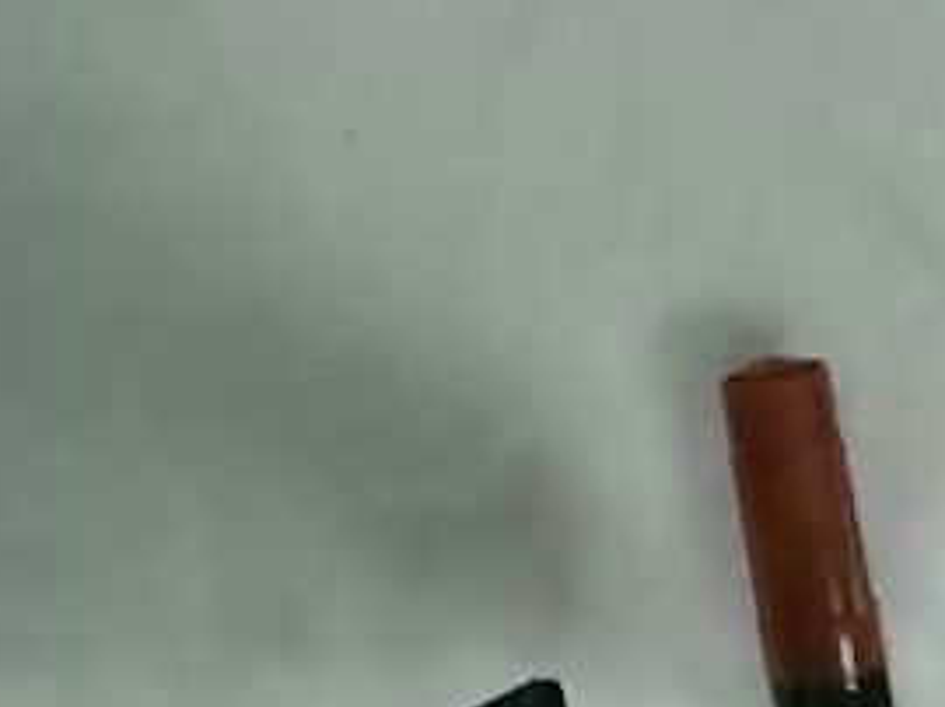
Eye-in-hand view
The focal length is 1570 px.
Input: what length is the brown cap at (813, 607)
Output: 1.1 in.
